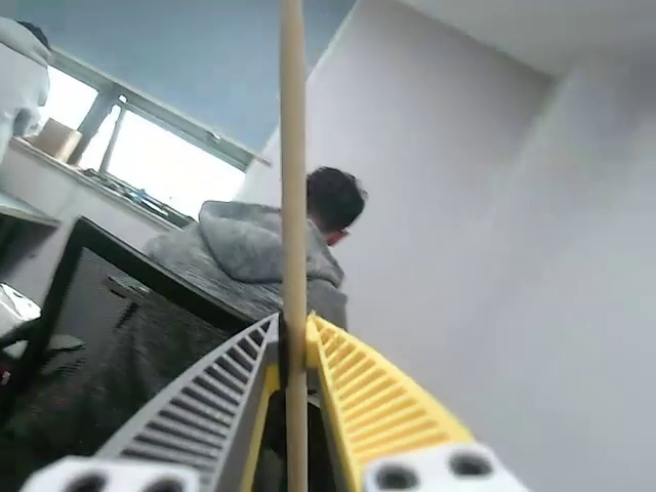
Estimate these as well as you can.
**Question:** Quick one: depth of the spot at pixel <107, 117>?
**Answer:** About 214.6 centimeters from the camera.

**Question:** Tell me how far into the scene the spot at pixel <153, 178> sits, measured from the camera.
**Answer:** About 216.7 centimeters from the camera.

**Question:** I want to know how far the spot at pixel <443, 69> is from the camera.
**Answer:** Close to 200.0 centimeters.

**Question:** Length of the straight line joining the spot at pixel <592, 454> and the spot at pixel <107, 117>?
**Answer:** Straight line: 218.5 centimeters.

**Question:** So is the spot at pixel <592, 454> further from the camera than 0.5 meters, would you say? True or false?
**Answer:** true

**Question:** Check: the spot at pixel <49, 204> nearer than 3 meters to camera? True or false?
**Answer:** true

